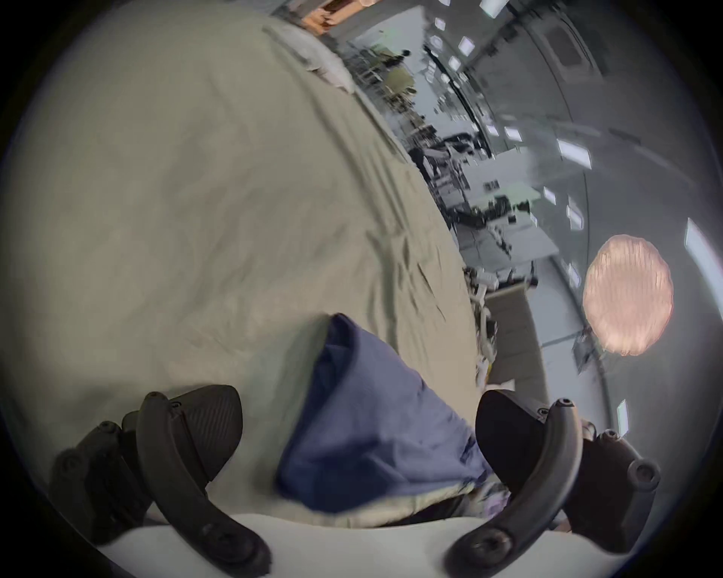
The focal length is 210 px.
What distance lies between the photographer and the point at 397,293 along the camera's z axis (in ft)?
0.89

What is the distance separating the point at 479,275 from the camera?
1.04 meters

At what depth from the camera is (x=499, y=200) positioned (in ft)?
7.67

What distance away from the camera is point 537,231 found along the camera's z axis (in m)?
2.64

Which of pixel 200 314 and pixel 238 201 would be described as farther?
pixel 238 201

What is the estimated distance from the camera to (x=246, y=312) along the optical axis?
0.11 m

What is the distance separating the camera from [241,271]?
0.11 meters

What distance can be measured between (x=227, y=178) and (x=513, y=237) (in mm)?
3917

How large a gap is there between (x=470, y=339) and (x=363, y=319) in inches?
26.31

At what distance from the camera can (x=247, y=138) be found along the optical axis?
0.432 ft

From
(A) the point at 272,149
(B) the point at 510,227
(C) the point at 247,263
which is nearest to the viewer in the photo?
(C) the point at 247,263

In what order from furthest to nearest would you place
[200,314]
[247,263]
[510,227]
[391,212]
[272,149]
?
1. [510,227]
2. [391,212]
3. [272,149]
4. [247,263]
5. [200,314]

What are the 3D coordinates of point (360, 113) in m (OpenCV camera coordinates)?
(-0.003, -0.453, 0.426)

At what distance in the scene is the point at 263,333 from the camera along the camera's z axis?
115 millimetres

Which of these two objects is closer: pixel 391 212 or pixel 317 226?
pixel 317 226

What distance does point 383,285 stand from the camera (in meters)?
0.25

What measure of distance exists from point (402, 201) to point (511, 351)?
1.10m

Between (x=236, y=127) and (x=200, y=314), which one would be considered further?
(x=236, y=127)

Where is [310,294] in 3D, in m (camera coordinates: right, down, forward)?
(-0.038, 0.003, 0.154)

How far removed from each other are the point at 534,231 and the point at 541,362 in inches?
115.86

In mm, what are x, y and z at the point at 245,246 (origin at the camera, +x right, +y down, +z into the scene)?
(-72, -27, 118)

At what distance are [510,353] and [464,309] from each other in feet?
1.96

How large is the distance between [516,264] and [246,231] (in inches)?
130.83
